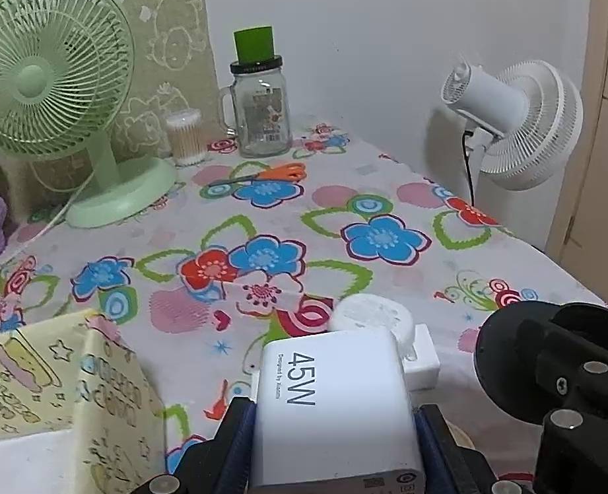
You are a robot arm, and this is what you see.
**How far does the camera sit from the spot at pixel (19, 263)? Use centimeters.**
That's 43.4 centimeters.

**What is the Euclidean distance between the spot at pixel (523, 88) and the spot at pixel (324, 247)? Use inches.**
Just about 23.9 inches.

